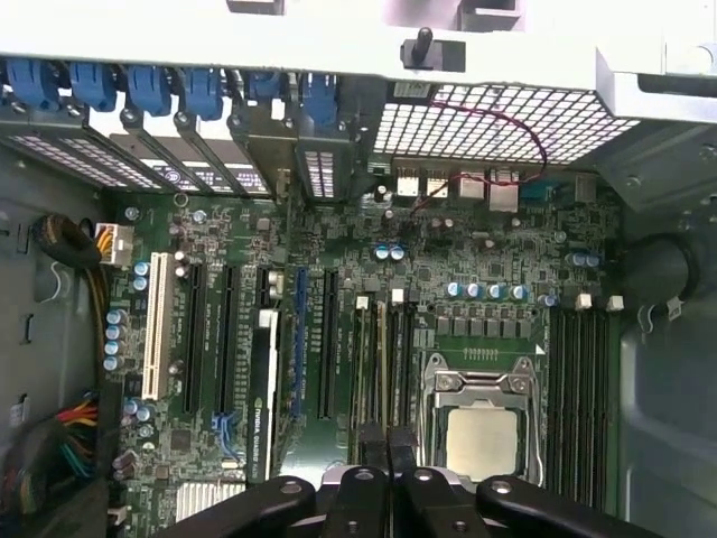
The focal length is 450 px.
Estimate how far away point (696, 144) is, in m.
0.178
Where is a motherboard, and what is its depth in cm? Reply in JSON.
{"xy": [287, 325], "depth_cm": 21.1}
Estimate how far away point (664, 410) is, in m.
0.249
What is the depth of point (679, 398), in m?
0.238
